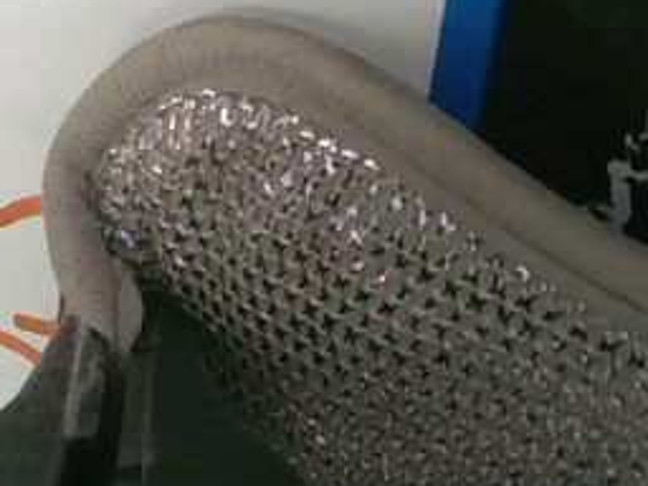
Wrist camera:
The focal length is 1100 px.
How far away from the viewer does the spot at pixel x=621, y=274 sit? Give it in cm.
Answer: 11.5 cm.
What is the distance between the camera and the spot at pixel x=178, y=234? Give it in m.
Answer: 0.133 m.
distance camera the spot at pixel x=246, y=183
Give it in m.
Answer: 0.127 m.
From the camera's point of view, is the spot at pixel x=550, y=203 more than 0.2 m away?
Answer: Nope.
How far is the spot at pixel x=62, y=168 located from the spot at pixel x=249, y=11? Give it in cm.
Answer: 3.2 cm.
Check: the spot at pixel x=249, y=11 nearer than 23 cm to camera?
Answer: Yep.
